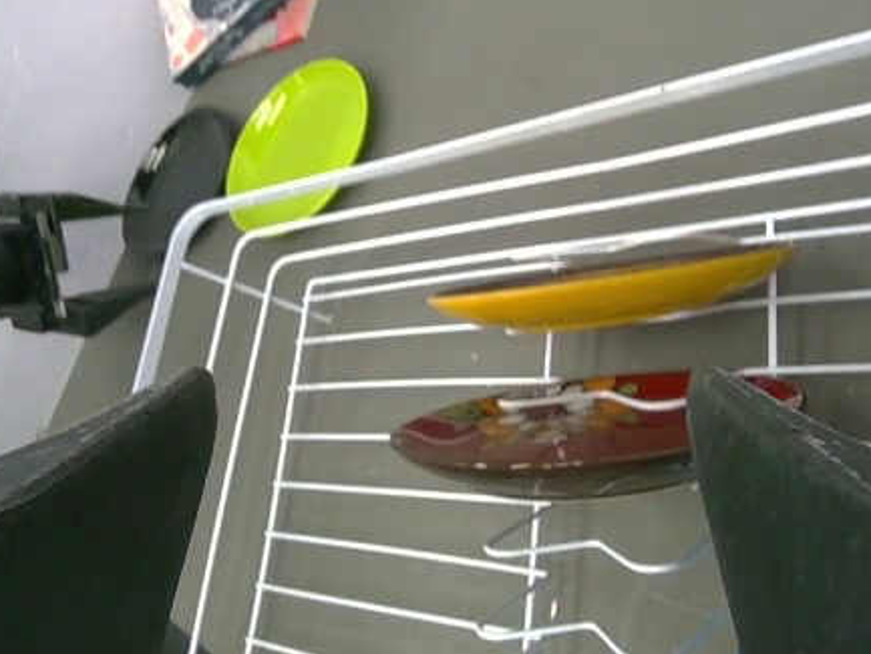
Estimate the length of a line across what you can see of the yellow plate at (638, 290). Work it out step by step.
Physical size ~ 11.7 cm
Opposite edges: (455, 316), (770, 272)
Size in pixels = sqrt((770 - 455)**2 + (316 - 272)**2) = 318 px
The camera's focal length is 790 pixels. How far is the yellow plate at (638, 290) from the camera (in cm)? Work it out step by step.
Depth = focal length * physical size / size in pixels = 790 * 11.7 / 318 = 29.1 cm
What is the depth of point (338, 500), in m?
0.473
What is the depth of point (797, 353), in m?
0.348
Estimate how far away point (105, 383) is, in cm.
68.0
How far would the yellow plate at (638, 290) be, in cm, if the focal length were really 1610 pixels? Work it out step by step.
Depth = focal length * physical size / size in pixels = 1610 * 11.7 / 318 = 59.2 cm
